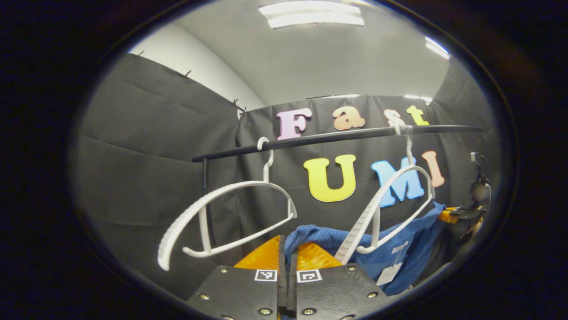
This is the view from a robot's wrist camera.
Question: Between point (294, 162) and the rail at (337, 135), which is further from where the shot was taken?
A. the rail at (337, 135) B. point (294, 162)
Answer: B.

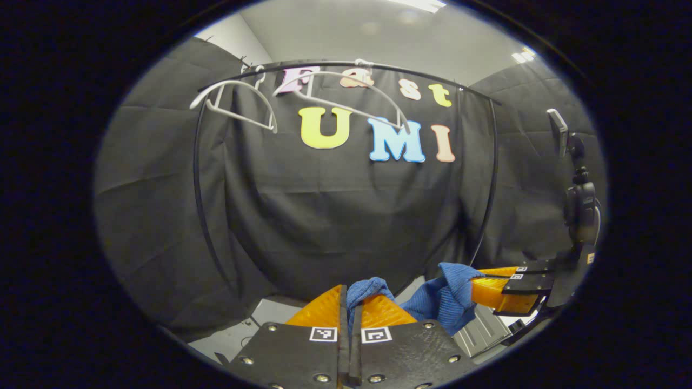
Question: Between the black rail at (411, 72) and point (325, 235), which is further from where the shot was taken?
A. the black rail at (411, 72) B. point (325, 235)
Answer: B.

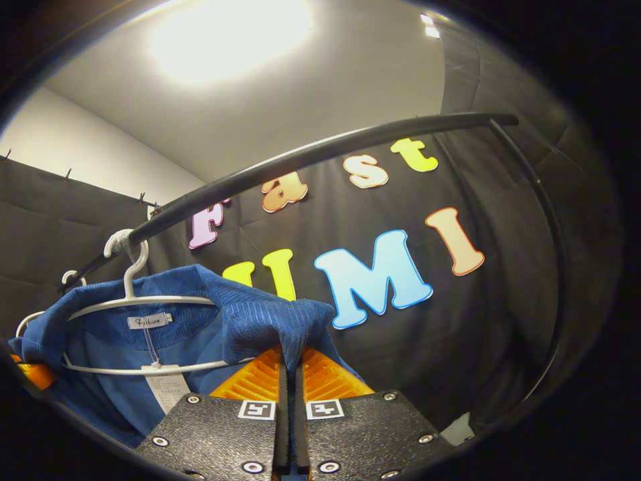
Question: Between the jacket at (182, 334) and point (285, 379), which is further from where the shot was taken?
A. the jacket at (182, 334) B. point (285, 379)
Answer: A.

